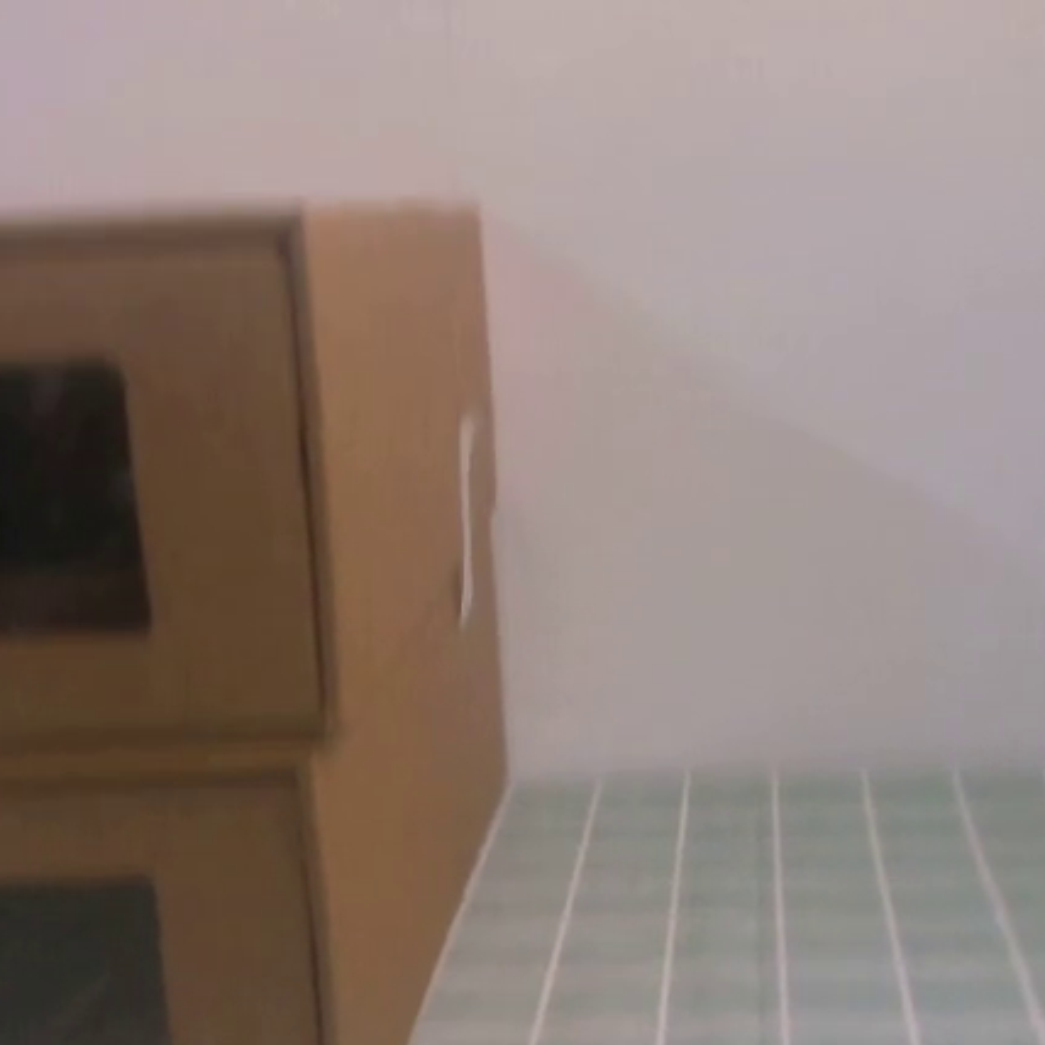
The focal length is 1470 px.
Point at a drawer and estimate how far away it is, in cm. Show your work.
Position in the image: (130, 543)
Edges: (122, 234), (135, 730)
Apparent size = sqrt((135 - 122)^2 + (730 - 234)^2) = 496 px
Actual size ≈ 14.5 cm
Distance = focal length * actual size / apparent size = 1470 * 14.5 / 496 = 43.0 cm
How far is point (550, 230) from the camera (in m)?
0.714
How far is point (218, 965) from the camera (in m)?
0.450
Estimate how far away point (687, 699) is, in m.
0.778
